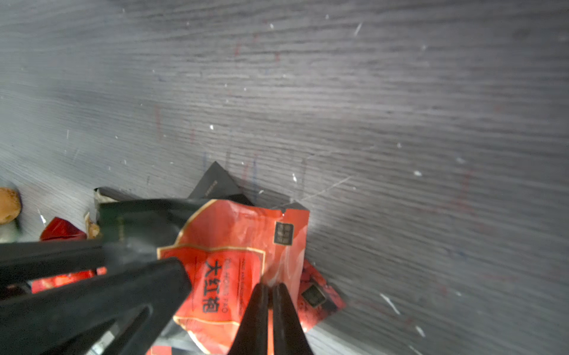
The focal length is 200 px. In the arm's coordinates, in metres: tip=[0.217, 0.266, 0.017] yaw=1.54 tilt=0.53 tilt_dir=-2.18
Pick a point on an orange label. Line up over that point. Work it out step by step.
Orange label: pixel (224, 271)
Going straight down, the gripper lands at: (278, 291)
Gap right in the image: about -0.023 m
Gap up in the image: about 0.009 m
Image right, in the arm's axes = (cos(yaw), sin(yaw)) = (cos(1.54), sin(1.54)) = (0.031, 1.000)
Image up, in the arm's axes = (-sin(yaw), cos(yaw)) = (-1.000, 0.031)
Move = gap right * image right + gap up * image up = -0.023 * (0.031, 1.000) + 0.009 * (-1.000, 0.031) = (-0.010, -0.023) m
Target = tip + move = (0.217, 0.266) + (-0.010, -0.023) = (0.207, 0.243) m
Length of the move = sqrt((-0.010)^2 + (-0.023)^2) = 0.025 m
Already lined up (within 0.02 m)? 0.025 >= 0.02, so no
